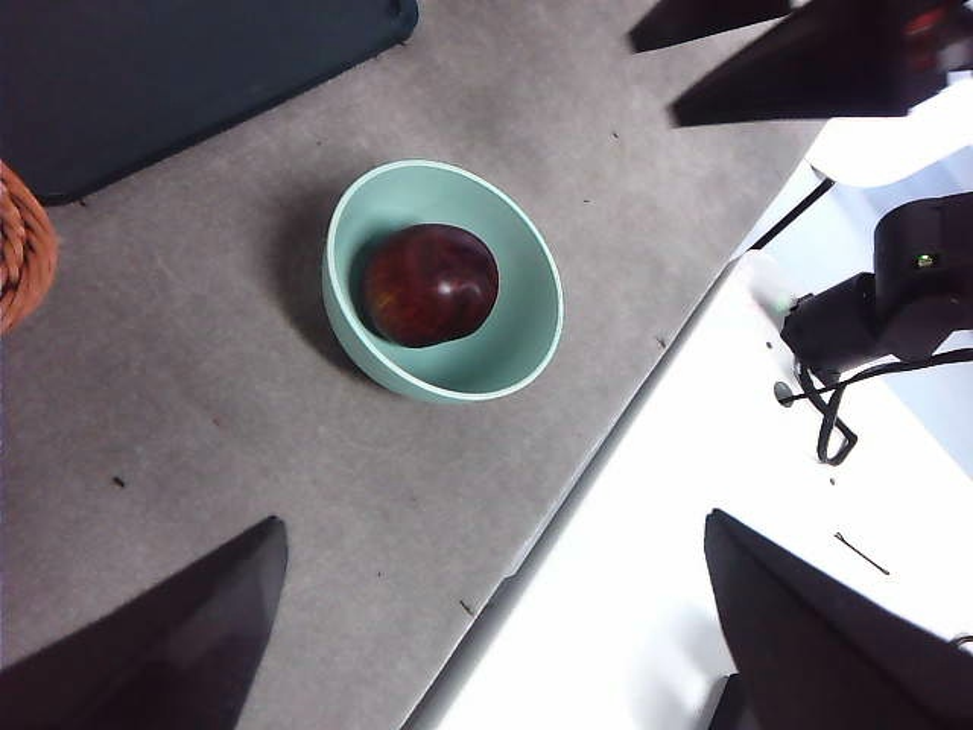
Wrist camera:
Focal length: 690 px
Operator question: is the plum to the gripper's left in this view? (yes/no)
yes
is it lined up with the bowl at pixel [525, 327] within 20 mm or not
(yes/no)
no
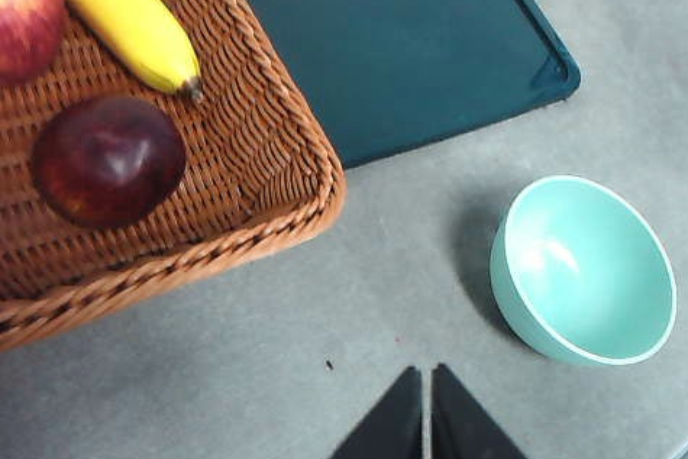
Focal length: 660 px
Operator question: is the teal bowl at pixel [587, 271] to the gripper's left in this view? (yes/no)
no
